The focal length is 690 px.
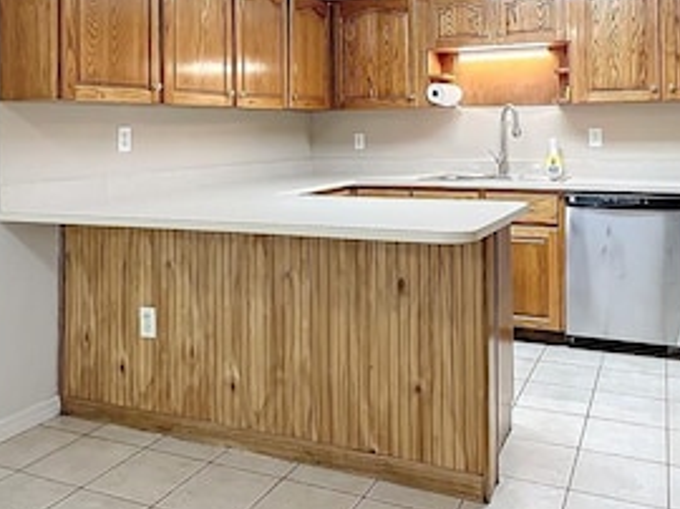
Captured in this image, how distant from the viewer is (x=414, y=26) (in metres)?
4.52

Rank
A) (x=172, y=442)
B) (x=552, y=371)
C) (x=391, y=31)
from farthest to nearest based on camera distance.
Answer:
(x=391, y=31) → (x=552, y=371) → (x=172, y=442)

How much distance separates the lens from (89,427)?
3.19m

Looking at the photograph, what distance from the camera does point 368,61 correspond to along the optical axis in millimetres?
4725

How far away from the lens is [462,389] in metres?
2.46

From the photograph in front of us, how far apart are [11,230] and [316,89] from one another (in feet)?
7.63

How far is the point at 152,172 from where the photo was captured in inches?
145

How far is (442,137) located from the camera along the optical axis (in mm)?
4939

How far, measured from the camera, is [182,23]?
3308 millimetres

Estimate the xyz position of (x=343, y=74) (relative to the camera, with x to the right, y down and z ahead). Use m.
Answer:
(0.03, -1.33, 4.83)

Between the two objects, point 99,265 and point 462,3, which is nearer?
point 99,265

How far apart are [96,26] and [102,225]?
2.71ft

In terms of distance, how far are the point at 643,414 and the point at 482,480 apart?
1.08 metres

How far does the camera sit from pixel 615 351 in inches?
157

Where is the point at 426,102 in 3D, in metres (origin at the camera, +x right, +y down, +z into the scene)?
(0.60, -1.07, 4.60)

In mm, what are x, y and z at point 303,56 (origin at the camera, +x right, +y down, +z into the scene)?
(-242, -1342, 4458)

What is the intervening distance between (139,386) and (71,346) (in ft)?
1.31

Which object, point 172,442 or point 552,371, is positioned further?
point 552,371

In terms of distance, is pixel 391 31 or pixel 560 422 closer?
pixel 560 422

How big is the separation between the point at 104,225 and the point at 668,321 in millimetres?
2927

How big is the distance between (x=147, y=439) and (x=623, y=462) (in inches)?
73.5

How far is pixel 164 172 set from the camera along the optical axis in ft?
12.4

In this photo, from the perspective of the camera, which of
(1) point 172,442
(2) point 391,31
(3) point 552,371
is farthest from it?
(2) point 391,31
